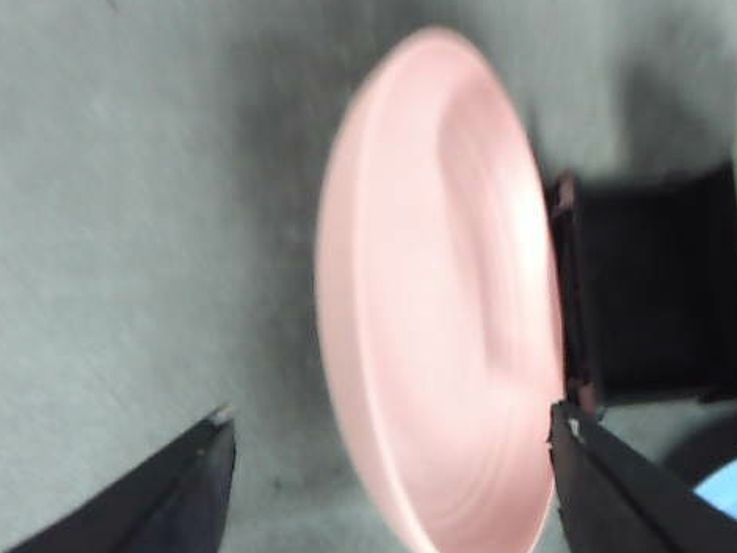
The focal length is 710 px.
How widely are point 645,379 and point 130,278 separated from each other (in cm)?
26.3

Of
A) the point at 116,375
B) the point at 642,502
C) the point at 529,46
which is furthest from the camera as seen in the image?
the point at 529,46

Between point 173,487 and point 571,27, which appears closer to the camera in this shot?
point 173,487

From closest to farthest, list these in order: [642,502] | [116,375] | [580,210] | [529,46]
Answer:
[642,502], [580,210], [116,375], [529,46]

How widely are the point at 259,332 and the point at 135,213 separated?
0.281 ft

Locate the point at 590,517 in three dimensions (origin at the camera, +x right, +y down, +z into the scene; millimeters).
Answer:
(32, 34, 102)

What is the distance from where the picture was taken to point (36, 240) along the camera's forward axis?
0.356 m

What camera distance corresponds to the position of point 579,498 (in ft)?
0.346

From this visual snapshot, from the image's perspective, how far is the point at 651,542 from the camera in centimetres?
8.3

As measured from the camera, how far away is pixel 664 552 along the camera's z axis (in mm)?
80

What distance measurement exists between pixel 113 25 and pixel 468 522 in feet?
0.964

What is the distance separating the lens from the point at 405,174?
0.283m

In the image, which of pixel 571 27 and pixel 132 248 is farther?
pixel 571 27

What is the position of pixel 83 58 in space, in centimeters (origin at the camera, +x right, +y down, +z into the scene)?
(-14.4, -11.1, 36.5)

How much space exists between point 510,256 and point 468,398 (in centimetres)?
7.2

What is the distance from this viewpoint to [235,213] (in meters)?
0.363

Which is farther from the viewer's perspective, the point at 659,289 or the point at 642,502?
the point at 659,289

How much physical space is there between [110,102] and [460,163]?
0.181 meters

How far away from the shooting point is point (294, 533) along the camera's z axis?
352 mm

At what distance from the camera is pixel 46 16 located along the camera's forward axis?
365 millimetres

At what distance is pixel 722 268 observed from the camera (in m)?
0.349

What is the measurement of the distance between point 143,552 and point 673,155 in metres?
0.361

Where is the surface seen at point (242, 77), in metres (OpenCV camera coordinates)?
(-0.065, -0.103, 0.369)
